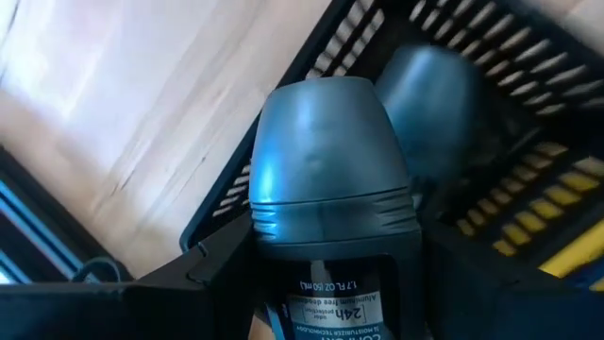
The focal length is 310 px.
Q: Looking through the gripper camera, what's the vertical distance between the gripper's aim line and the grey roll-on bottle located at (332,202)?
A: 2.3 cm up
